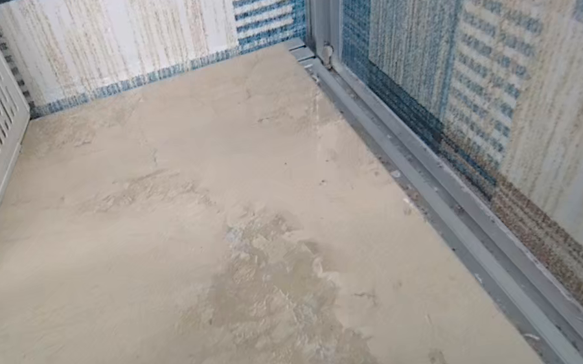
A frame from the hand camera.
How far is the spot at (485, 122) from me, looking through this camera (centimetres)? about 35.4 cm
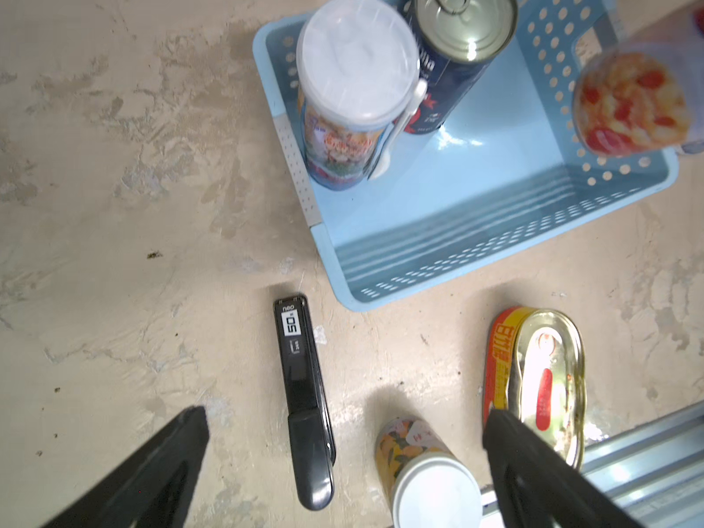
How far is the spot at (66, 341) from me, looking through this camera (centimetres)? about 25.8 cm
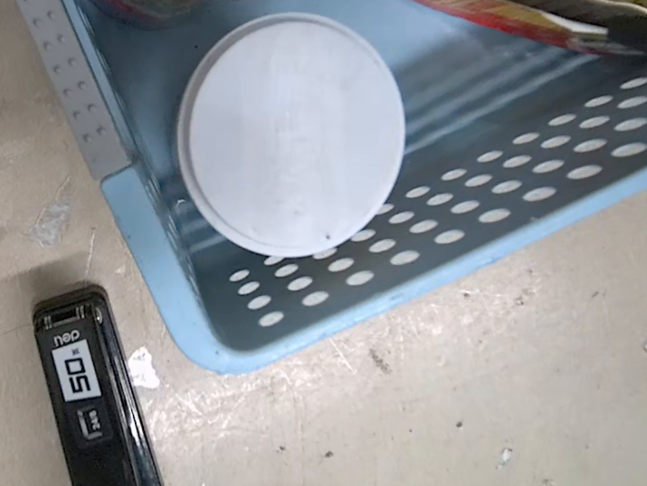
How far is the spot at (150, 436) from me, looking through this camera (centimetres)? about 25.7 cm
